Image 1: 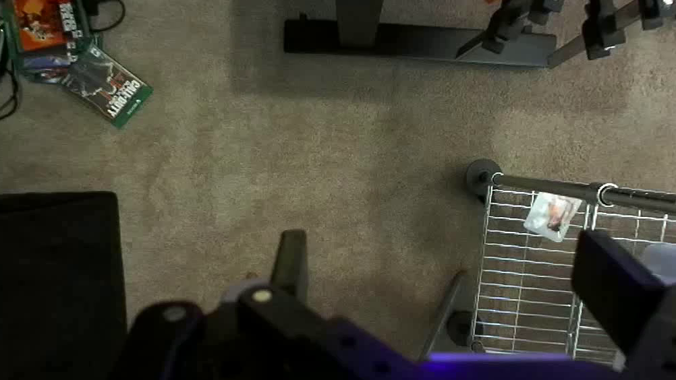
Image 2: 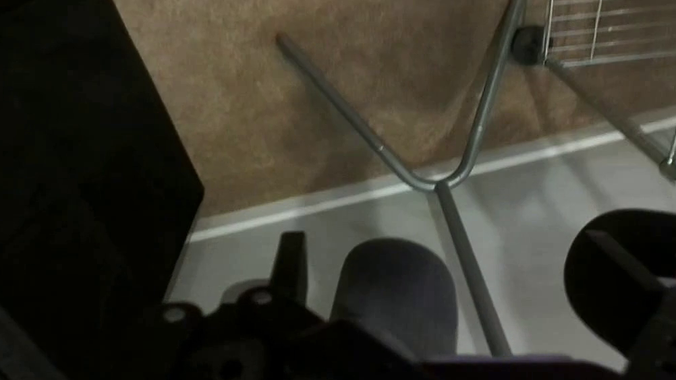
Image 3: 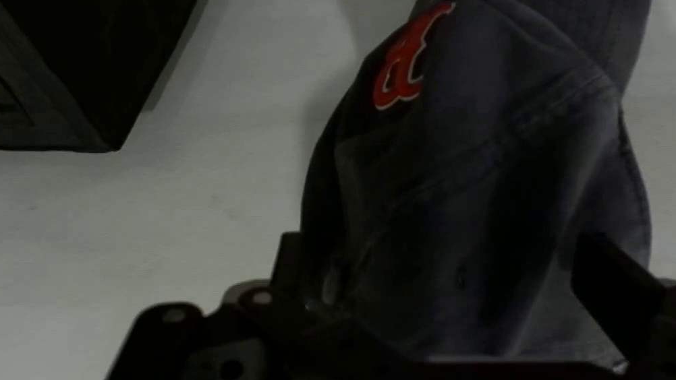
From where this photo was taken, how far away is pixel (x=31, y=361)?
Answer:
0.69 metres.
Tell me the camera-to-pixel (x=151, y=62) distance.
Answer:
0.82 metres.
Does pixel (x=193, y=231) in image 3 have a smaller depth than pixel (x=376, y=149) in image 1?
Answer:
Yes.
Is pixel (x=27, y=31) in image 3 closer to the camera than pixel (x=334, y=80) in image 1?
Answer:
Yes.
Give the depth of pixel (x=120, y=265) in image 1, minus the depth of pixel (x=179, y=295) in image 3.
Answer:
0.46 metres.
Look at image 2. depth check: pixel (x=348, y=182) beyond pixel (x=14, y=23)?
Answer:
Yes.
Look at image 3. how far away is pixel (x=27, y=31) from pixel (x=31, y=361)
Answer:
0.44 metres.
